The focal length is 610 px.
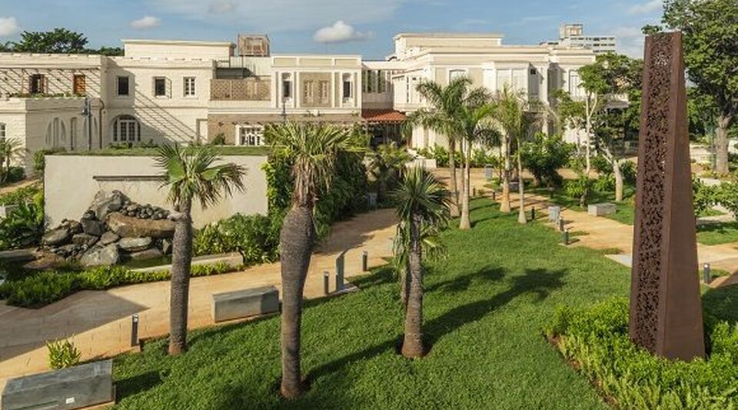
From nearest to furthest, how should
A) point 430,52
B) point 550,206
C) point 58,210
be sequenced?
1. point 58,210
2. point 550,206
3. point 430,52

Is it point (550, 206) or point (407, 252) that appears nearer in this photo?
point (407, 252)

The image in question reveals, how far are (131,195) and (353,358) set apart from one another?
14267 mm

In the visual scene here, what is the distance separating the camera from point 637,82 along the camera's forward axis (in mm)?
39000

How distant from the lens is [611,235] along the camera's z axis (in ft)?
81.7

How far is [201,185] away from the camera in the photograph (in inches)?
504

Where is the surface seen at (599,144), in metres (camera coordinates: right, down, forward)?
(13.63, -3.59, 36.28)

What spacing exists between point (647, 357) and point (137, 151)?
20.9 metres

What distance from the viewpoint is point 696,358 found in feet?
36.0

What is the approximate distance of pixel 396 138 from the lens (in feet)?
177

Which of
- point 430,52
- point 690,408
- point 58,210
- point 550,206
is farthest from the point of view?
point 430,52

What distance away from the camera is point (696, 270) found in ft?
36.0

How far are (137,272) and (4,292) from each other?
365 cm

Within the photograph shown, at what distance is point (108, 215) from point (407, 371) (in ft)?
49.0

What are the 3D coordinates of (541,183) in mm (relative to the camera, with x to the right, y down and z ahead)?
(10627, -1325, 37750)

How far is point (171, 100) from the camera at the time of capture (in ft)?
170

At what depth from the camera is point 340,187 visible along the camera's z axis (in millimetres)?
28484

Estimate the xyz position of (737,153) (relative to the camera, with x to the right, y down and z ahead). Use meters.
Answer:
(31.98, -4.47, 53.19)

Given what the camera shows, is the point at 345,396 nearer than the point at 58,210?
Yes

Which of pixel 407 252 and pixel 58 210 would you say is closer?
pixel 407 252

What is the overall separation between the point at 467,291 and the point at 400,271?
3.55 meters

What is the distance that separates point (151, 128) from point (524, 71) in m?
31.1

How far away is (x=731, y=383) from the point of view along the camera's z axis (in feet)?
33.2
